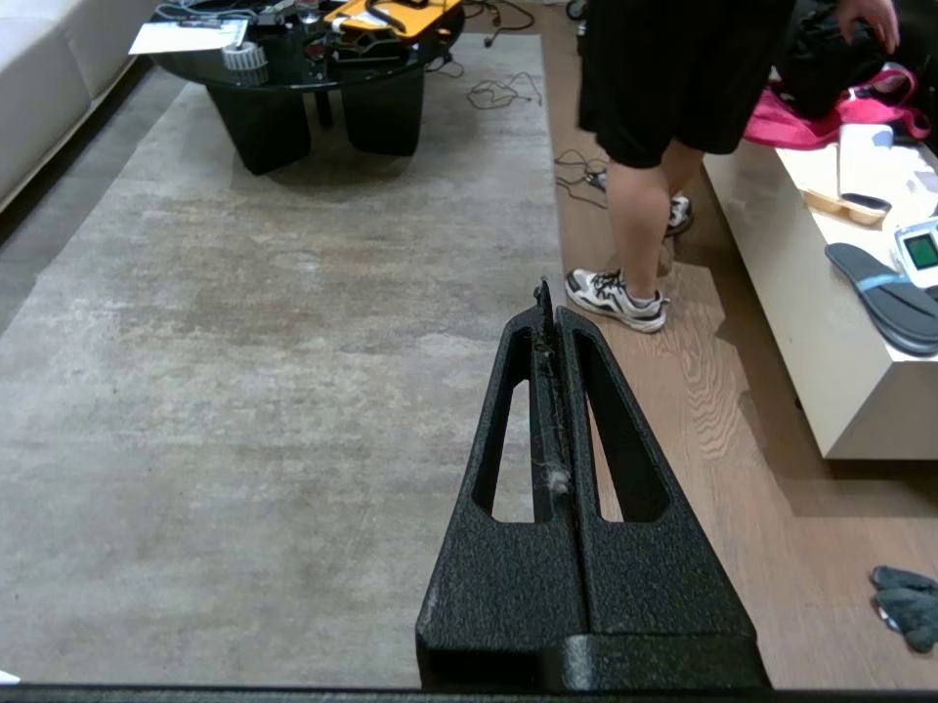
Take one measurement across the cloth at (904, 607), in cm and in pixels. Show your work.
Real span ≈ 11.8 cm
Edges: (886, 626), (933, 579)
Apparent span = √((933 − 886)² + (626 − 579)²) = 66 px
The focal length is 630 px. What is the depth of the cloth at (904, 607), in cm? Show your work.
Distance from the camera = focal length × real span ÷ apparent span = 630 × 11.8 ÷ 66 = 112.6 cm
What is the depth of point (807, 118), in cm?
152.4
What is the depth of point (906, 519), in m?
1.278
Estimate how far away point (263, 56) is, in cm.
167.5
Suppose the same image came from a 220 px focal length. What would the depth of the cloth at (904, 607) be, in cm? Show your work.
Distance from the camera = focal length × real span ÷ apparent span = 220 × 11.8 ÷ 66 = 39.3 cm
